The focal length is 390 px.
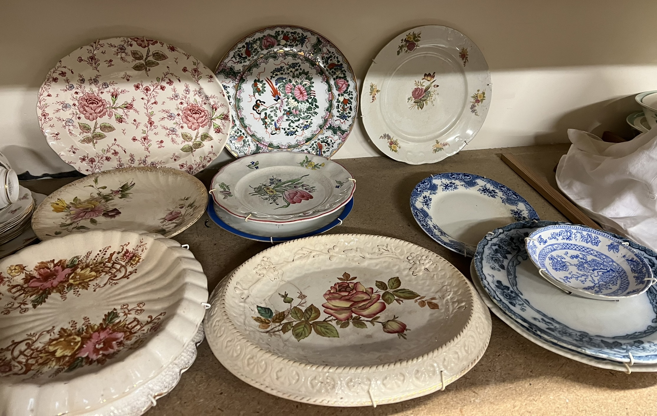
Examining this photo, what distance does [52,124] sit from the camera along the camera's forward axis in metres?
0.88

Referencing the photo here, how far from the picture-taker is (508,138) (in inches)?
49.7

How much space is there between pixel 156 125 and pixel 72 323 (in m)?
0.54

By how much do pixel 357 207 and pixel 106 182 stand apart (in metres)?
0.58

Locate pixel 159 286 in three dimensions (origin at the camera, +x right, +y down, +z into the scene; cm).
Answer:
(-26, 12, 59)

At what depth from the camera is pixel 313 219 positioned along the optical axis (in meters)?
0.78

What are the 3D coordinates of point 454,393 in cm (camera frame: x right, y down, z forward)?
(18, 27, 56)

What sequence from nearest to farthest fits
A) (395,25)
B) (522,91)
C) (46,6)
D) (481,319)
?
(481,319), (46,6), (395,25), (522,91)

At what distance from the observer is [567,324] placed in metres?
0.62

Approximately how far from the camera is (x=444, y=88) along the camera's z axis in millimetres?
1078

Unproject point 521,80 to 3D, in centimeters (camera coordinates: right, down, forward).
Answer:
(58, -38, 116)

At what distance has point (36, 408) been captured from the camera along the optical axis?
41 cm

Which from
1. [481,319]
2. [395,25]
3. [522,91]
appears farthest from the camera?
[522,91]

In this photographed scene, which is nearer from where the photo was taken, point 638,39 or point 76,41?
point 76,41

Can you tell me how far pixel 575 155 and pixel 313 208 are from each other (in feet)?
2.41

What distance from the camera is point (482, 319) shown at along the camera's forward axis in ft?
1.98

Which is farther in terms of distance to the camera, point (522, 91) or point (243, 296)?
point (522, 91)

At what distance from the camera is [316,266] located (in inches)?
28.4

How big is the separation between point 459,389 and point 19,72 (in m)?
1.10

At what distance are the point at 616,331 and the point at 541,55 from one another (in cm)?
83

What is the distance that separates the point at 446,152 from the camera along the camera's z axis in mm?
1124

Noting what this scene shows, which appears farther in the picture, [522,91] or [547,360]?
[522,91]

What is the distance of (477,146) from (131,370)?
1145 mm
